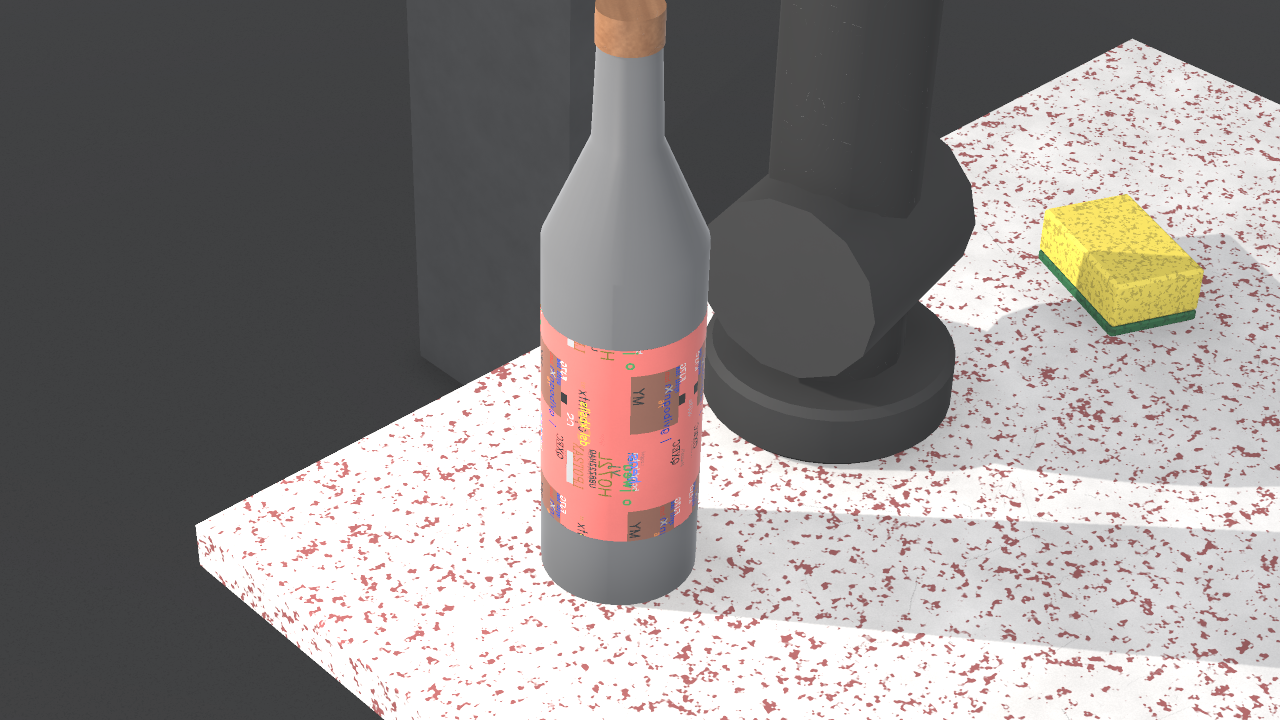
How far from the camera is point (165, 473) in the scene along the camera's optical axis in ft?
8.71

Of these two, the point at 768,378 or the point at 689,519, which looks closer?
the point at 689,519

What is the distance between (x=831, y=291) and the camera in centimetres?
116.6

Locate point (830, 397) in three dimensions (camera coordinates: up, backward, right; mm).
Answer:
(-19, -1215, 98)

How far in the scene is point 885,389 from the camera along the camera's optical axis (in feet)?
4.01

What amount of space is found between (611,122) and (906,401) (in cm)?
28.4

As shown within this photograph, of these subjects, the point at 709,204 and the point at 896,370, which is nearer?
the point at 896,370

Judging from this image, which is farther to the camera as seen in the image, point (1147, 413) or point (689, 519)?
point (1147, 413)

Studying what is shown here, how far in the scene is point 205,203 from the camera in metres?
3.11

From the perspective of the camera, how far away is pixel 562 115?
2438mm

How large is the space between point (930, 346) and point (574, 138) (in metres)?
1.24

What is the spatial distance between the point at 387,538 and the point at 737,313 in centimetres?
21.1

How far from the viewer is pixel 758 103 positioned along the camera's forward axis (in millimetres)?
3357

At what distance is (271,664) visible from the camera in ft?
7.91

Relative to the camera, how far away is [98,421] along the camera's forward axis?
273.0 centimetres

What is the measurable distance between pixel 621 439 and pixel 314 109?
2316 millimetres

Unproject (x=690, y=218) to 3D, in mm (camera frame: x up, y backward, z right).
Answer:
(62, -1038, 22)

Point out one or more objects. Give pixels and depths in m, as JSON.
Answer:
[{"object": "sponge", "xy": [1120, 265], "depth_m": 1.322}]
